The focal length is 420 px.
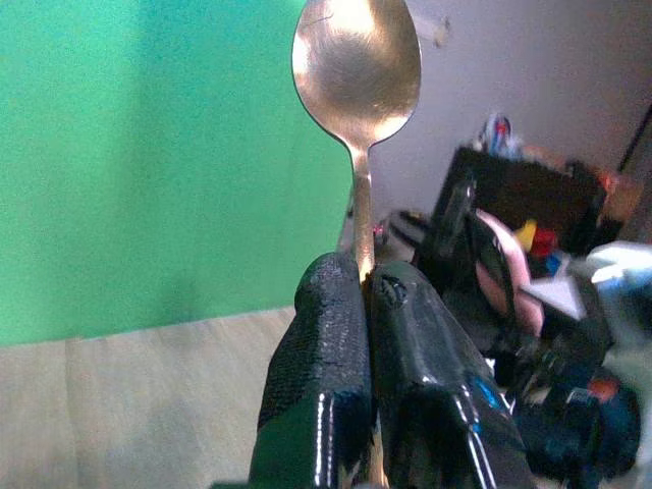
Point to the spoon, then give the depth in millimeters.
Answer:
(359, 72), 122 millimeters

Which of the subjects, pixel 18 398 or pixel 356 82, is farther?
pixel 18 398

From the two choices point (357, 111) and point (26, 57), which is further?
point (26, 57)

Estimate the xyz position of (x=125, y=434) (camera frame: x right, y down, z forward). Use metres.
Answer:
(-0.136, 0.126, 0.275)

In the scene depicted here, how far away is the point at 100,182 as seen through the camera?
0.290 metres

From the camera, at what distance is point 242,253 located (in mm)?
392

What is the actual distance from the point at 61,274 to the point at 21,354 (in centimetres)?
7.4

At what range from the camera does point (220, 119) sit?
12.71 inches

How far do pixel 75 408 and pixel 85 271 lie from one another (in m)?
0.097

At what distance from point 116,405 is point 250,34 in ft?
0.951

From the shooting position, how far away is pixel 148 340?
36.2 cm

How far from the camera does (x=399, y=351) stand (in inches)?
2.55

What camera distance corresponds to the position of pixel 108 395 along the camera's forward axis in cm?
30.0

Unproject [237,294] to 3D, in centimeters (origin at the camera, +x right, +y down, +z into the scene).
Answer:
(-9.0, 4.9, 41.0)

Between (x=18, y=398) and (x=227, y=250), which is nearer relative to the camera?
(x=18, y=398)

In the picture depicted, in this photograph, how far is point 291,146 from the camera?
1.225 ft

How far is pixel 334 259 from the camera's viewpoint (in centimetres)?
9.3

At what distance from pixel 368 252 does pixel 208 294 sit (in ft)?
1.007
